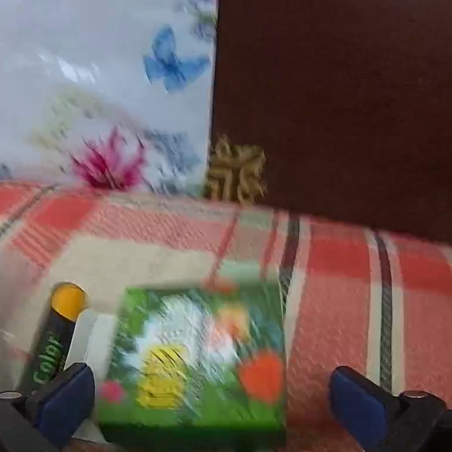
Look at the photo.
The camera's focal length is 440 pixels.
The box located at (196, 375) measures 51 millimetres across.
